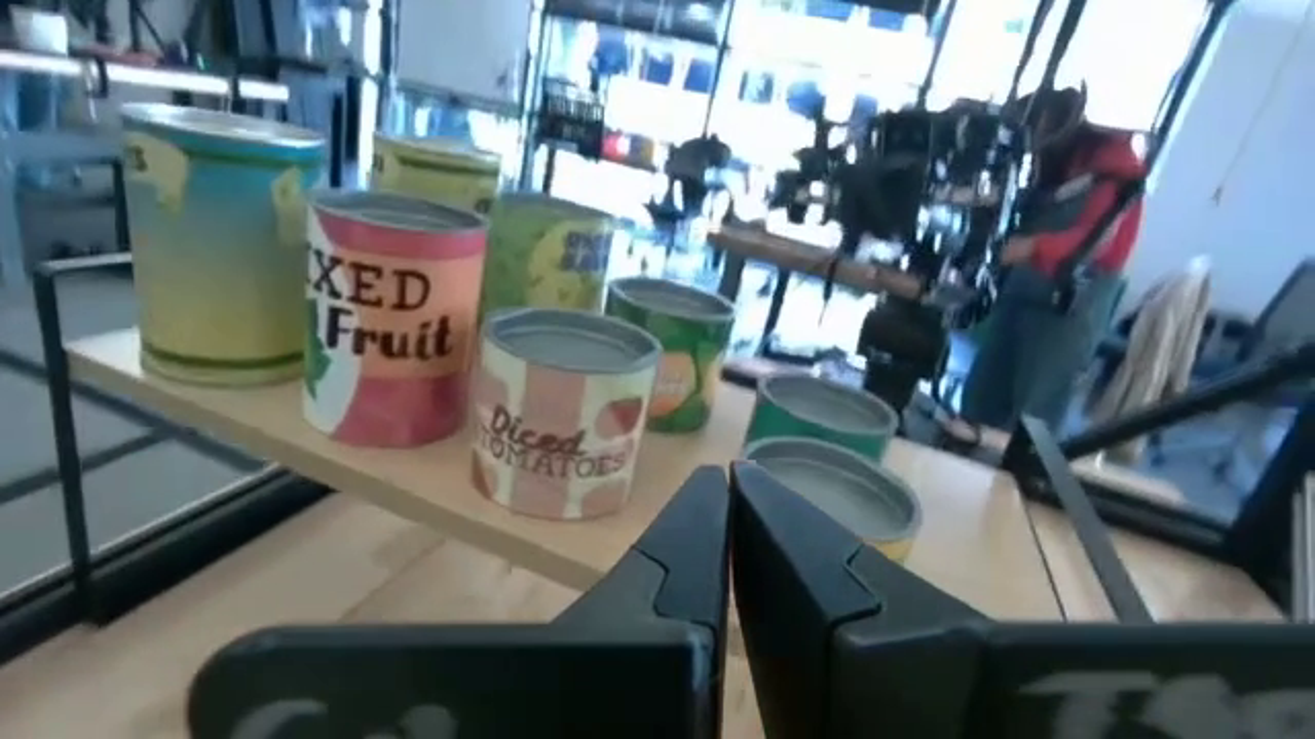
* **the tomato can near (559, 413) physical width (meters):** 0.06
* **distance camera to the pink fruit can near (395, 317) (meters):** 0.23
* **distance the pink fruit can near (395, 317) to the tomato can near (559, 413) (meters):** 0.07
